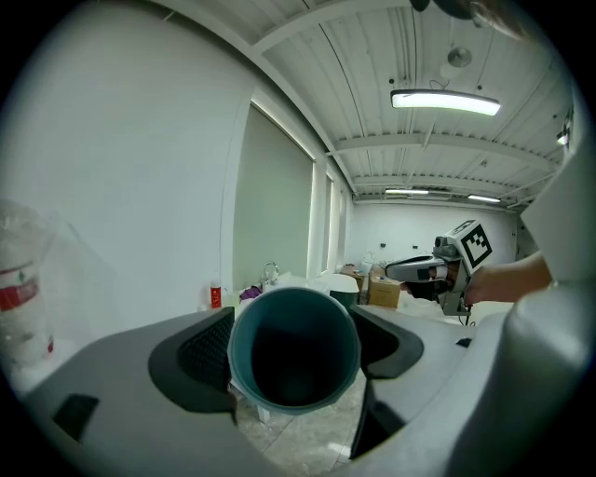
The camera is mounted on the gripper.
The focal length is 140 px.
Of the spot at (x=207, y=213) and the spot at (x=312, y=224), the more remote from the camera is the spot at (x=312, y=224).
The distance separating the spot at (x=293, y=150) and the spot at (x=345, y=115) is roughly 3.1 ft.
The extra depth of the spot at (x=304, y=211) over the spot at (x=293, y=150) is 1.3 ft.
